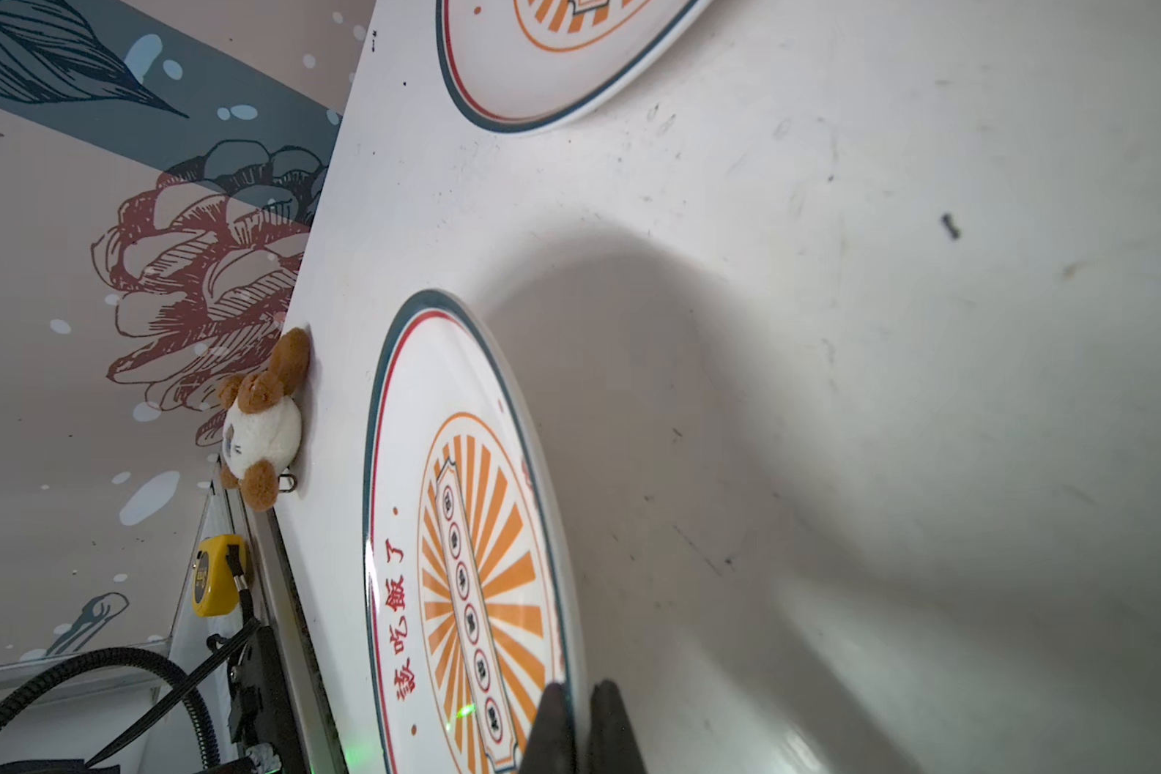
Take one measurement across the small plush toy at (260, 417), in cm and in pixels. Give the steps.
Actual size ~ 4.7 cm
Edge pixels: (226, 413), (301, 422)
Apparent size = sqrt((301 - 226)**2 + (422 - 413)**2) = 76 px
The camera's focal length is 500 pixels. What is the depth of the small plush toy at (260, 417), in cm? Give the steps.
Distance from the camera = focal length * actual size / apparent size = 500 * 4.7 / 76 = 30.9 cm
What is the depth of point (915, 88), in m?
0.096
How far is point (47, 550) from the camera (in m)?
0.435
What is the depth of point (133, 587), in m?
0.499
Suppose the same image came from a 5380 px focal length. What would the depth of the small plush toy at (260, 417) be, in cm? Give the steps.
Distance from the camera = focal length * actual size / apparent size = 5380 * 4.7 / 76 = 332.7 cm
